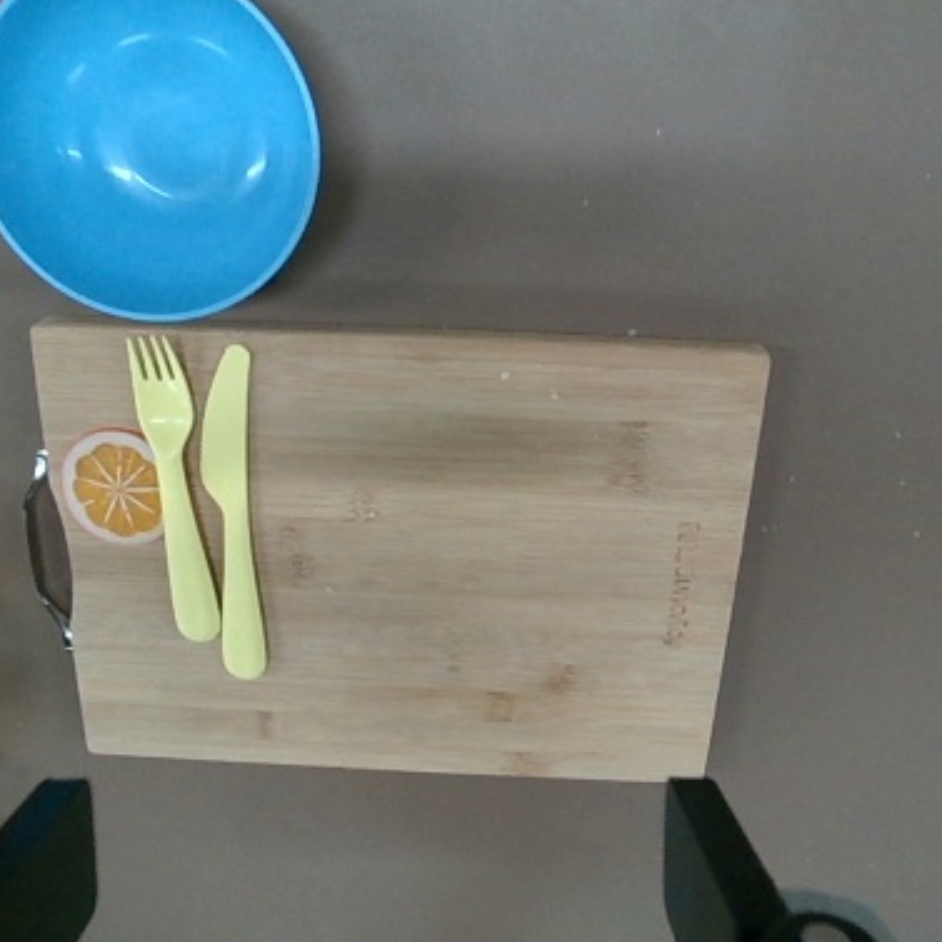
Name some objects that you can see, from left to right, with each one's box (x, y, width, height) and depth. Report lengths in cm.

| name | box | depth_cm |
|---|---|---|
| wooden cutting board | [32, 320, 738, 462] | 46.2 |
| orange slice | [60, 430, 102, 115] | 45.0 |
| yellow fork | [127, 335, 93, 307] | 43.4 |
| yellow knife | [200, 345, 67, 335] | 44.3 |

